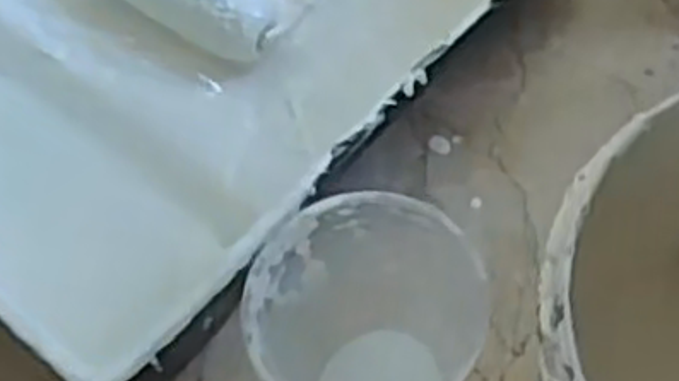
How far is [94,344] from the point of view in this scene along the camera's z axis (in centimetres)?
47.5

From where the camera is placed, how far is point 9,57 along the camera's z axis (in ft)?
1.976

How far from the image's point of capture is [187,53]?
1.924 ft

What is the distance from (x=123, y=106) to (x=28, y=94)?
0.166ft

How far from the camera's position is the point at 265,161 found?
56.5 centimetres

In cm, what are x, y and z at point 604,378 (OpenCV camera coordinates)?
(15.6, 11.0, 68.0)

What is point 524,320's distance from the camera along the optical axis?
0.545 metres

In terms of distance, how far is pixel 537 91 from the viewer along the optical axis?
0.597 m

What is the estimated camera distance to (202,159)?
0.571 metres

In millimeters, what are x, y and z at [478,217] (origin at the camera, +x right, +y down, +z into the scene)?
(68, 13, 570)

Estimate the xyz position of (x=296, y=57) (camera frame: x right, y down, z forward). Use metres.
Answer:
(-0.021, -0.067, 0.581)

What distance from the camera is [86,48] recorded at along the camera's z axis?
59.7 centimetres

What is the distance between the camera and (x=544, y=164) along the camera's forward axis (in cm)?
57.6

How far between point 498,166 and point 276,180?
4.37 inches

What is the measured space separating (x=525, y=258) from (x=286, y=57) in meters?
0.155
